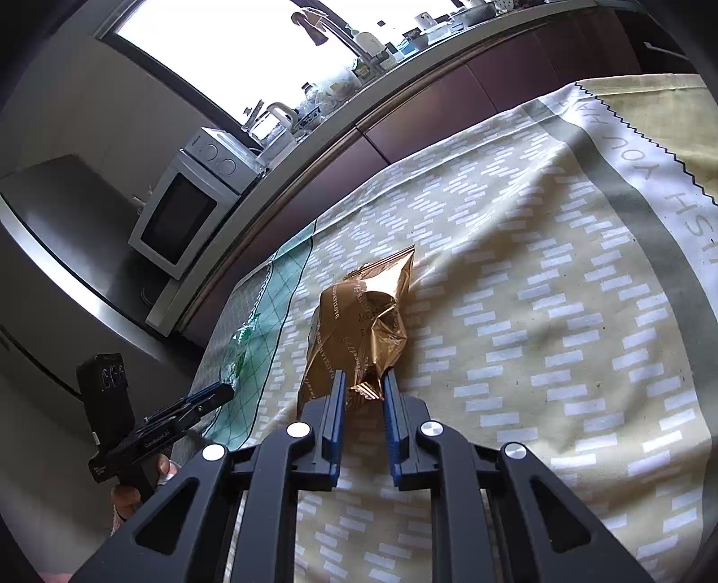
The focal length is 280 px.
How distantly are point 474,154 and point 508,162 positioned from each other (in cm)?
4.2

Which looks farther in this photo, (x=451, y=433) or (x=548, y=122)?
(x=548, y=122)

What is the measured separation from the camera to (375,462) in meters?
0.115

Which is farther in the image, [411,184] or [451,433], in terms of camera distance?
[411,184]

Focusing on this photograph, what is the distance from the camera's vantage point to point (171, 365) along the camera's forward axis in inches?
24.79

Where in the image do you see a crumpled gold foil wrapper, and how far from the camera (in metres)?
(359, 332), 0.139 metres

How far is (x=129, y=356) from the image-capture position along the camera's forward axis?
564 mm

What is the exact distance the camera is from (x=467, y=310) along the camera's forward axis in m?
0.128

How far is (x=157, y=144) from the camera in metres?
0.750

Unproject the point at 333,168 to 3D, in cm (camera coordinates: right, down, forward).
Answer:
(-5.9, -30.9, 53.9)

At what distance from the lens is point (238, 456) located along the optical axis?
7.2cm

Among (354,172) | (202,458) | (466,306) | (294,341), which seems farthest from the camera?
(354,172)

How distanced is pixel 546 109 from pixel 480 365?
0.782ft

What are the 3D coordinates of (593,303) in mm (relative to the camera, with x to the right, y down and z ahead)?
(95, -3, 83)

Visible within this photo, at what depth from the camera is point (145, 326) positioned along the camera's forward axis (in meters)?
0.621

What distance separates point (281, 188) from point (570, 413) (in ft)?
2.007

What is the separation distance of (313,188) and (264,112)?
1.839 ft

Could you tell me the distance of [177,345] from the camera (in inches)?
26.96
